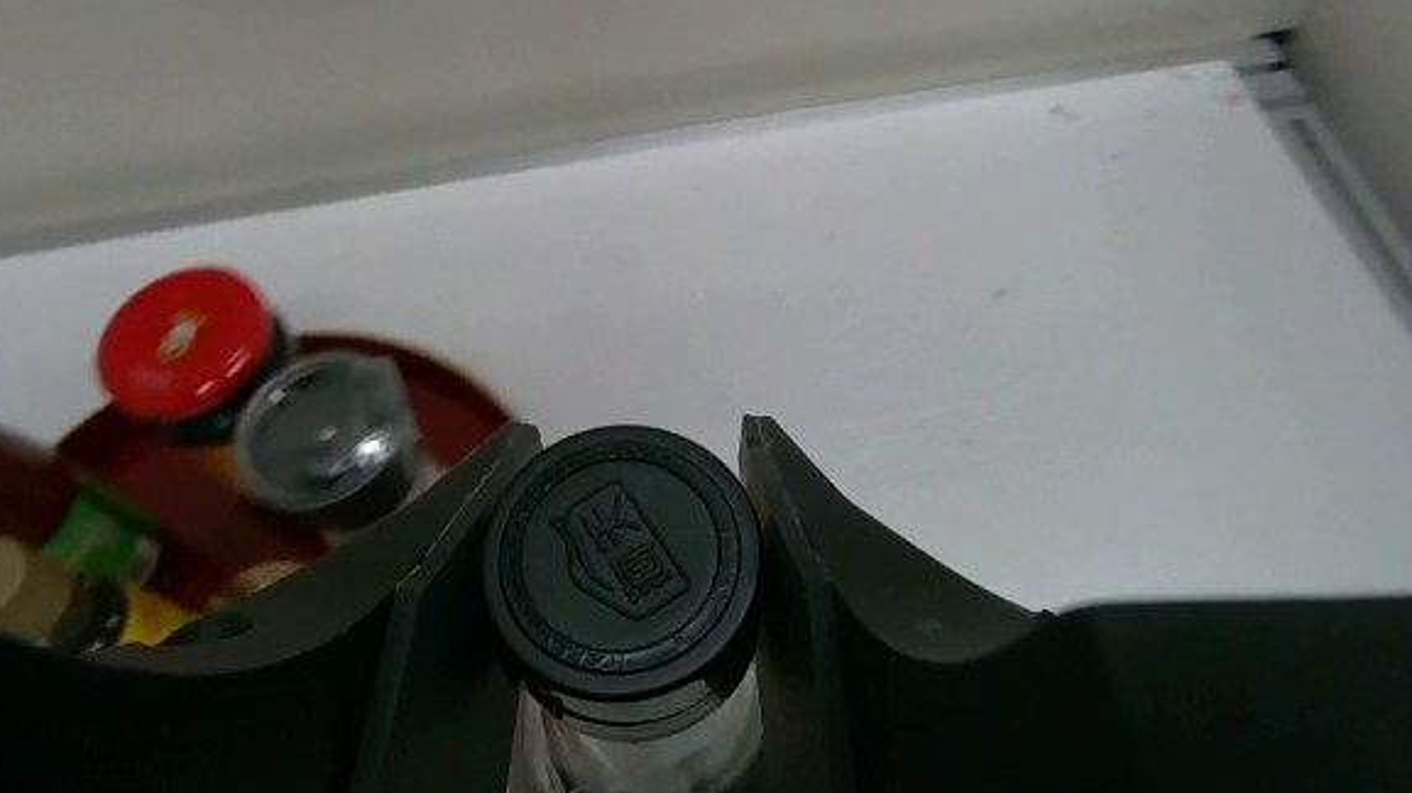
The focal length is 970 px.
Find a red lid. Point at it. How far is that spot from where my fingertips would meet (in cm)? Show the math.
Where the fingertips would meet: pixel (640, 442), depth ≈ 14.9 cm
Red lid: pixel (182, 346), depth ≈ 36.0 cm
Forward = object depth − fingertip depth = 36.0 − 14.9 = 21.1 cm
Right of the fingertips ≈ -18.0 cm
Down from the fingertips ≈ -0.8 cm
Distance = √(forward² + right² + down²) = √(21.1² + (-18.0)² + (-0.8)²) = 27.7 cm
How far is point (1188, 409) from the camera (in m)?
0.461
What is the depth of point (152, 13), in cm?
48.4
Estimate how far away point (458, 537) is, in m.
0.097
